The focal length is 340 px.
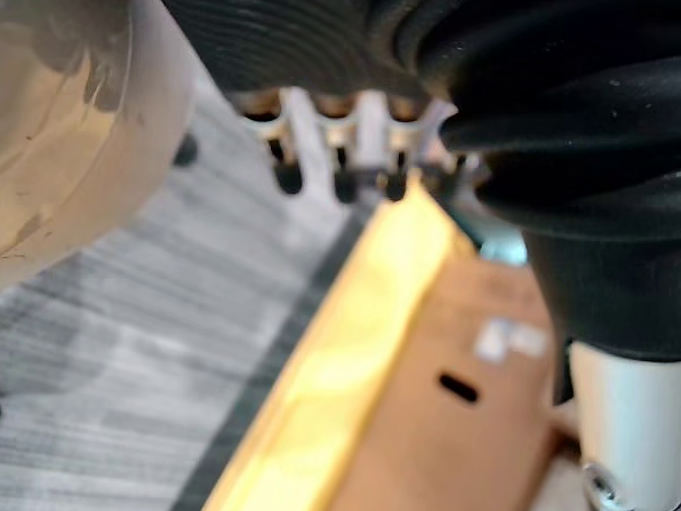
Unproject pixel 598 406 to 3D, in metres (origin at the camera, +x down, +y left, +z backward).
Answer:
(0.035, -0.060, -0.078)

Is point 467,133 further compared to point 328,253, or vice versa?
point 328,253

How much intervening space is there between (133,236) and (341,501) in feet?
1.74

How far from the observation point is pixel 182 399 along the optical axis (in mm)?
622

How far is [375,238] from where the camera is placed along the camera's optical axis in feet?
1.85

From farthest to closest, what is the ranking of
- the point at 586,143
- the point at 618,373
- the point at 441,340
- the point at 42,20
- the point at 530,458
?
1. the point at 441,340
2. the point at 530,458
3. the point at 42,20
4. the point at 618,373
5. the point at 586,143

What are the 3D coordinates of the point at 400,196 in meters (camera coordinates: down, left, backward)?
(-0.030, -0.031, -0.178)

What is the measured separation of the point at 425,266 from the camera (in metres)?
0.61

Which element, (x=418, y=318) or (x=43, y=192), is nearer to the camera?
(x=43, y=192)

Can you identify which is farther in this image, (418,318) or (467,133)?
(418,318)

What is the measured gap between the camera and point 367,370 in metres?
0.57

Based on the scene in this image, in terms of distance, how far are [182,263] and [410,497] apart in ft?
1.65

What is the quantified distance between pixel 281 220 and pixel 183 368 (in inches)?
12.56

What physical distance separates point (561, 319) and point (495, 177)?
0.109 feet

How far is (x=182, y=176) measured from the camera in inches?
22.42

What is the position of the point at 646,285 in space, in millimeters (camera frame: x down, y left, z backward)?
(5, -51, -55)

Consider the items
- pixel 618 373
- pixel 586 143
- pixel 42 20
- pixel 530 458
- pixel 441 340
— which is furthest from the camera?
pixel 441 340

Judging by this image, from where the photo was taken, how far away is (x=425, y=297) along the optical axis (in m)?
0.62

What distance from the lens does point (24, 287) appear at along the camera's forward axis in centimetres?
48.2

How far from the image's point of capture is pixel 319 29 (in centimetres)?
6.5

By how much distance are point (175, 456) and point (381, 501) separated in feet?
1.26

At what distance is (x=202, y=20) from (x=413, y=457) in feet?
1.86

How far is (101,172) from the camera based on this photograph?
14.7 centimetres
